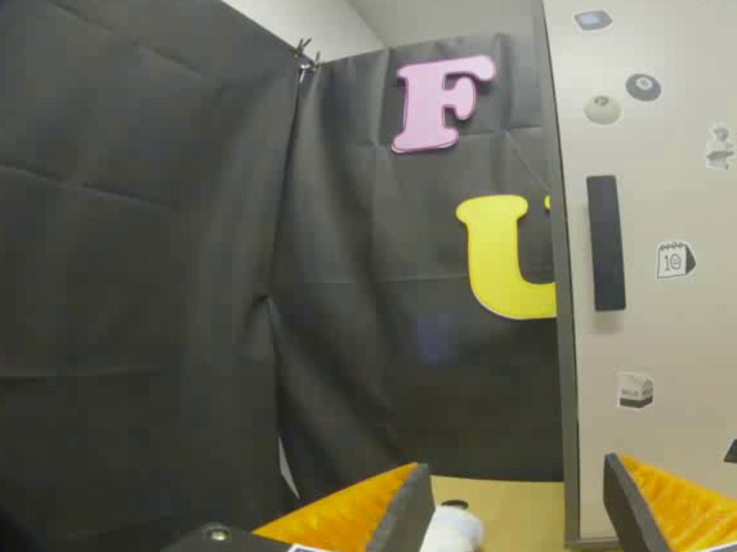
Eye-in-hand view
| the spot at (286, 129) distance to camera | 52 inches. |
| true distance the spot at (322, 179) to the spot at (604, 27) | 36 inches. |
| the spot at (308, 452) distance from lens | 44 inches. |
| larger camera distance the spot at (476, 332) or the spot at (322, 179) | The spot at (322, 179). |
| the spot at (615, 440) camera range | 14 inches. |
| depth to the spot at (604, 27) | 16 inches. |
